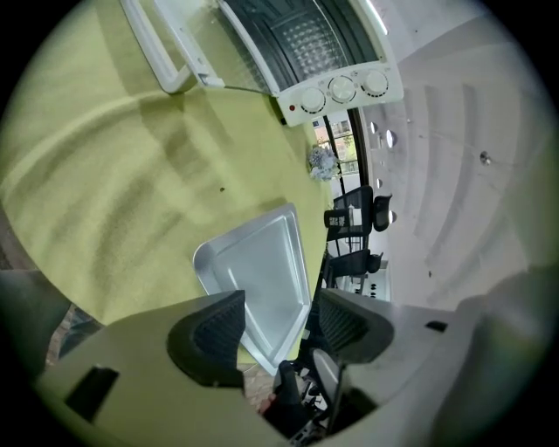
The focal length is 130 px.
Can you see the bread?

no

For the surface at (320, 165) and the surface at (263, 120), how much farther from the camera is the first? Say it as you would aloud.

nineteen centimetres

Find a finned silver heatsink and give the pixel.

finned silver heatsink not found

